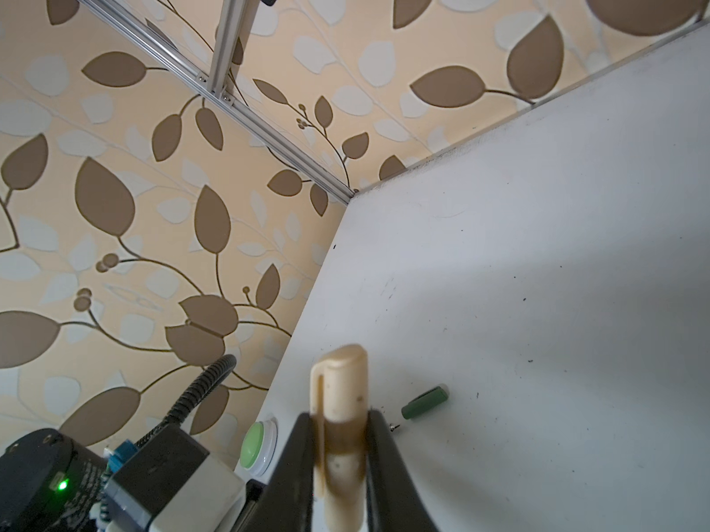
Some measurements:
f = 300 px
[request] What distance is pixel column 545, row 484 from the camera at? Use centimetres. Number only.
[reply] 23.1
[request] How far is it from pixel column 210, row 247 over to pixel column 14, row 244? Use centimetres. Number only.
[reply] 33.2
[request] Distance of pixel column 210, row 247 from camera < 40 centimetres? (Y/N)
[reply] N.
